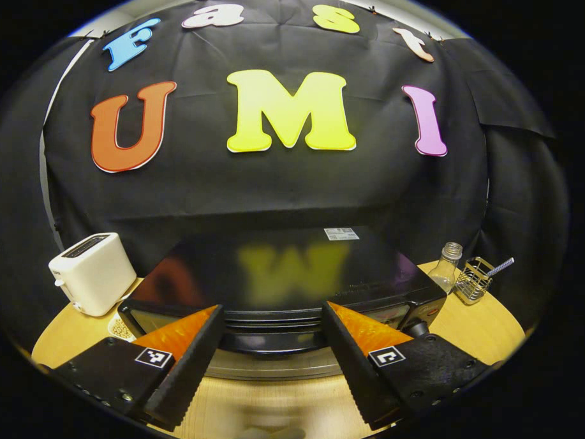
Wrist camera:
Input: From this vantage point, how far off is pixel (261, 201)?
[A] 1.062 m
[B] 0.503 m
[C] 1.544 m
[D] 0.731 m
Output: B
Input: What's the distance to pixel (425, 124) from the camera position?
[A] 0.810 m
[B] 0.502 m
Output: B
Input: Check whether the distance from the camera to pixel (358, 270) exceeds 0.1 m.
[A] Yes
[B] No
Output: A
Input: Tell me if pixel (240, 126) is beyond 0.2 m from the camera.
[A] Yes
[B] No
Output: A
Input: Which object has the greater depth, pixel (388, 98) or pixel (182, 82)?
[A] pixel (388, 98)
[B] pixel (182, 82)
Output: A
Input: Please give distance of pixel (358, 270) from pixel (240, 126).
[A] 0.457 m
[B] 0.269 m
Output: A
